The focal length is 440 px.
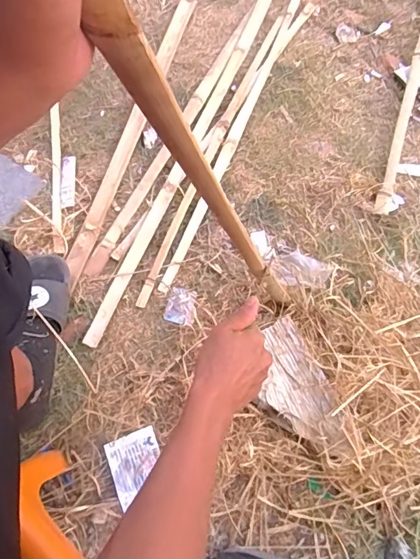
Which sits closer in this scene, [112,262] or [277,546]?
[277,546]

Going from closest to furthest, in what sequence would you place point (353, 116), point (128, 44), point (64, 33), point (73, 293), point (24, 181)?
point (64, 33)
point (128, 44)
point (73, 293)
point (24, 181)
point (353, 116)

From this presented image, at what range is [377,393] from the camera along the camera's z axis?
25.08 inches

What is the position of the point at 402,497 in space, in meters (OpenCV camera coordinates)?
(0.276, 0.313, 0.629)

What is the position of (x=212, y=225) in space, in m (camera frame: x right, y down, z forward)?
(0.005, -0.100, 0.806)

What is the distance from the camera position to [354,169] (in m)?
0.861

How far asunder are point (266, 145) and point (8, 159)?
1.646ft

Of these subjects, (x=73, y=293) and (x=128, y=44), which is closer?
(x=128, y=44)

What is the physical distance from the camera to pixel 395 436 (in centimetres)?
61.7

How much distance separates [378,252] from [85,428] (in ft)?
1.868

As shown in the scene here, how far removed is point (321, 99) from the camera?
0.921 m

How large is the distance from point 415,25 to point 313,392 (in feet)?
3.038

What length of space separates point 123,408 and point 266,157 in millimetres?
534

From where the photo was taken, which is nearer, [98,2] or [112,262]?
[98,2]

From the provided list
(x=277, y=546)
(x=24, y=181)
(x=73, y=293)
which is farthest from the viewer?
(x=24, y=181)

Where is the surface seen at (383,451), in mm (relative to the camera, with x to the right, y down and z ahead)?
(242, 240, 611)

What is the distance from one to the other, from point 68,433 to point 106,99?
0.648m

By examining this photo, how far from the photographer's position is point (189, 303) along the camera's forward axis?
731 mm

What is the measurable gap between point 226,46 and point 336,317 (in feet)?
2.140

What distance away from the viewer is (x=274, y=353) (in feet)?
2.173

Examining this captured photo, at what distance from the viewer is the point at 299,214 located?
81.7cm

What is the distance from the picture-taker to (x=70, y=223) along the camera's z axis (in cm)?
76.0

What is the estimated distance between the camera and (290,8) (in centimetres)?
99.6
